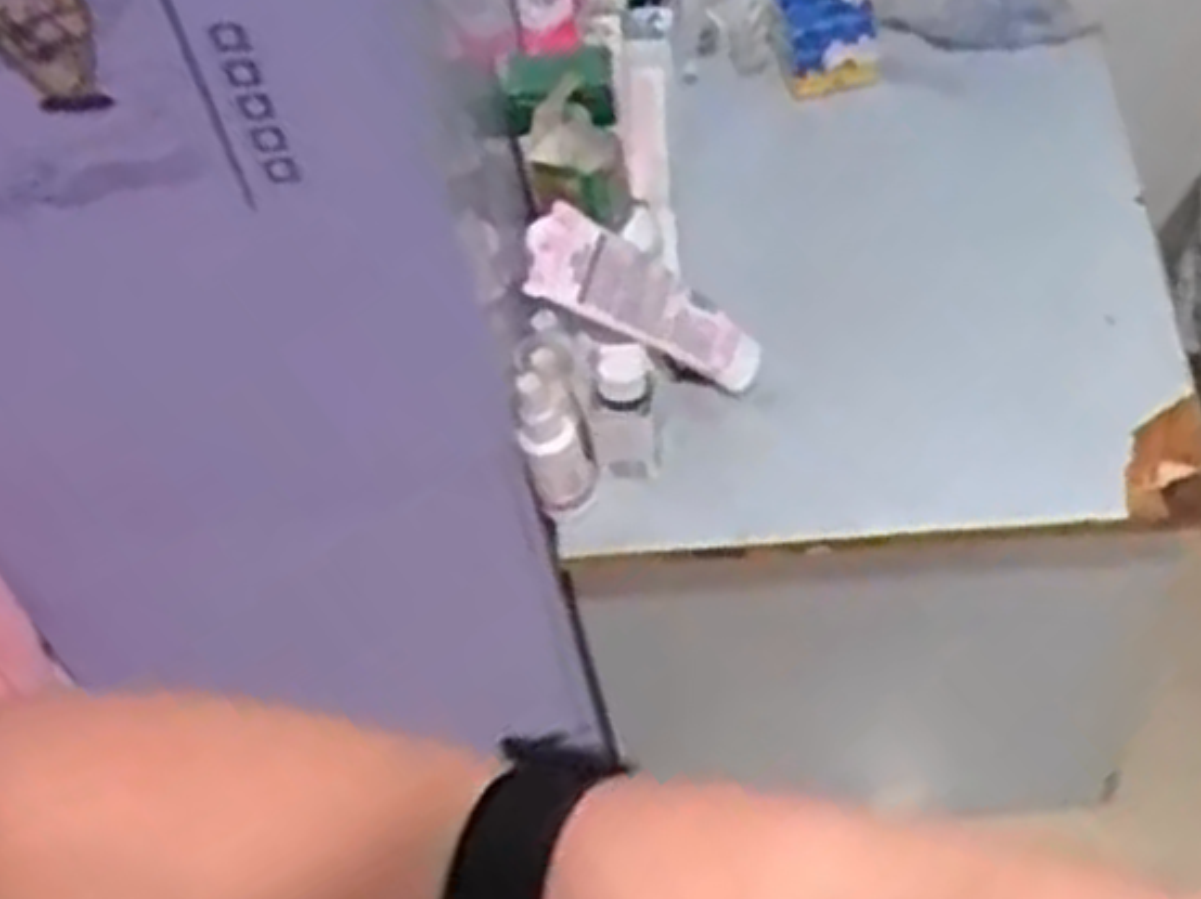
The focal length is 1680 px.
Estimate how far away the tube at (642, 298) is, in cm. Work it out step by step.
Edges: (525, 237), (762, 351)
Real span ≈ 16.1 cm
Apparent span = √((762 - 525)² + (351 - 237)²) = 263 px
Distance = focal length × real span / apparent span = 1680 × 16.1 / 263 = 102.8 cm
